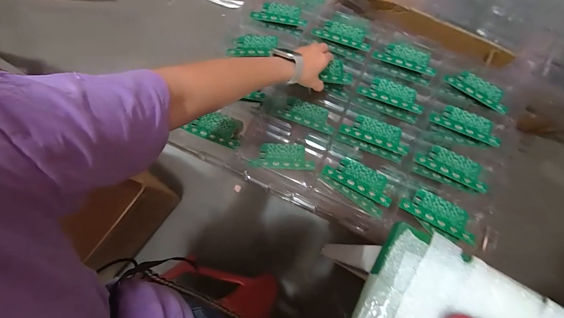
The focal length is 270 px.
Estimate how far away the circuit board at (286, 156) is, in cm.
57.6
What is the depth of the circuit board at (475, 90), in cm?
59.0
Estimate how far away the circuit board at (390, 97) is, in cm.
58.9
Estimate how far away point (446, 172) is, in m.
0.53
